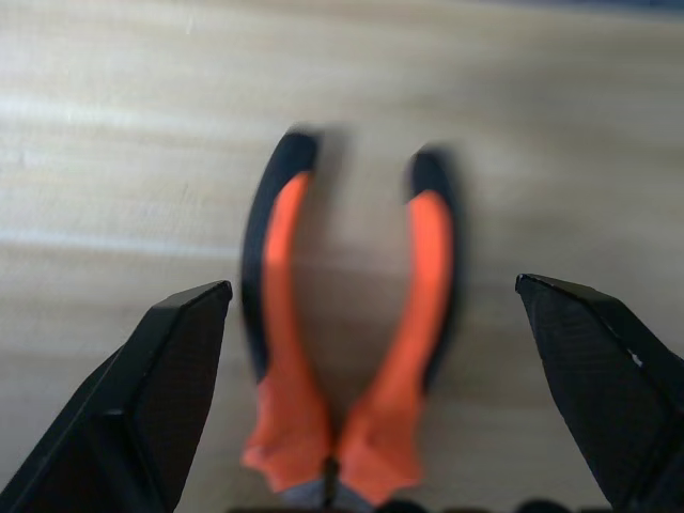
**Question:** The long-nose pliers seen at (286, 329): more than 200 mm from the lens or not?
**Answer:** no

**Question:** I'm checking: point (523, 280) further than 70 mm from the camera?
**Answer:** yes

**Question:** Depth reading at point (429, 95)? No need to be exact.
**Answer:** Around 137 mm.

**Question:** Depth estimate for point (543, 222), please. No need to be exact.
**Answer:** The camera is 128 mm from point (543, 222).

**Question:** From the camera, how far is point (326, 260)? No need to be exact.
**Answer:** Around 128 mm.

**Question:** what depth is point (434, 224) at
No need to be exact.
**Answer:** That's 118 mm.

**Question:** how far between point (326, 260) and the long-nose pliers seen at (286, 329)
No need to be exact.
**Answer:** Roughly 27 mm.

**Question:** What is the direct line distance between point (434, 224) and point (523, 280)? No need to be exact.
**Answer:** That's roughly 28 mm.

